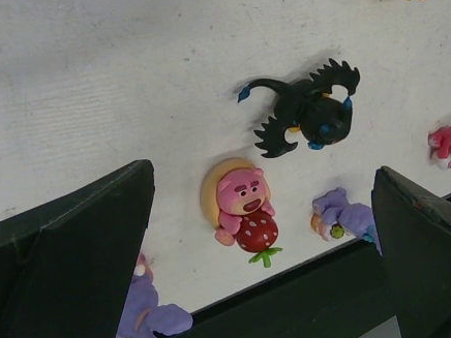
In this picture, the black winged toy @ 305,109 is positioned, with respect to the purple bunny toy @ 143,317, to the right.
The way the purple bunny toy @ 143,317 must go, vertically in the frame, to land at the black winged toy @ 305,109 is up.
